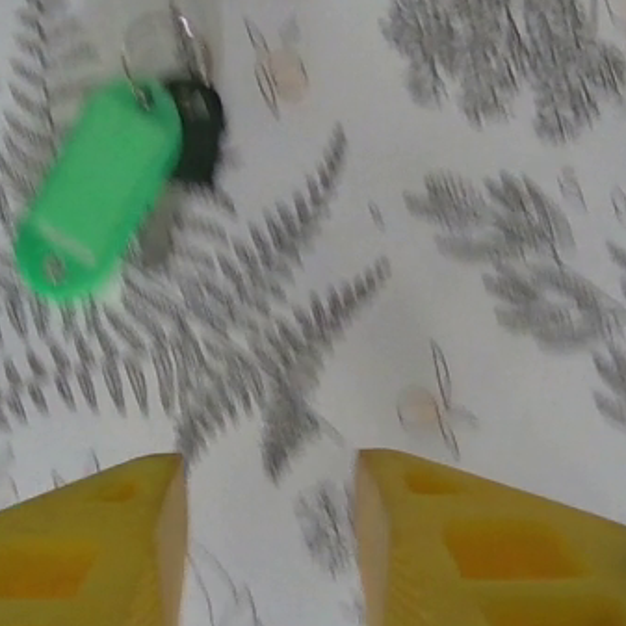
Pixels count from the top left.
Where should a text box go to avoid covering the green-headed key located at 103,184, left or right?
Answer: Right.
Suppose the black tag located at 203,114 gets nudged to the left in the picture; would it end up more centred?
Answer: No.
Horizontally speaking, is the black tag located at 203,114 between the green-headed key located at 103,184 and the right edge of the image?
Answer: Yes.
